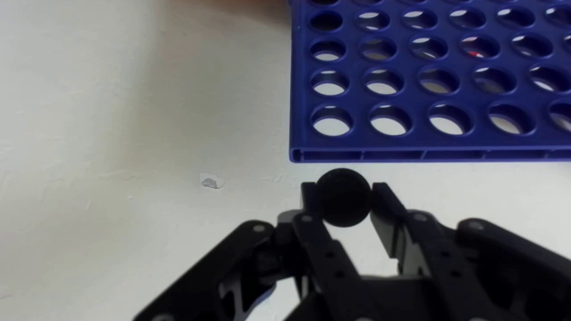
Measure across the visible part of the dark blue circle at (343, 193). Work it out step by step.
Physical size ≈ 3.0 cm
Opposite edges: (339, 168), (350, 226)
Size in the image = √((350 - 339)² + (226 - 168)²) = 59 px
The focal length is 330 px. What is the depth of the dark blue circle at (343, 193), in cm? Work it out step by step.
Distance = focal length · physical size / size in the image = 330 · 3.0 / 59 = 16.8 cm
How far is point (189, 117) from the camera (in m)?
0.295
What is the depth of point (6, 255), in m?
0.194
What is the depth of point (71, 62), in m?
0.267
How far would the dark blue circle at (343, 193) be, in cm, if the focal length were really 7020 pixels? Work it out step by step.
Distance = focal length · physical size / size in the image = 7020 · 3.0 / 59 = 356.9 cm
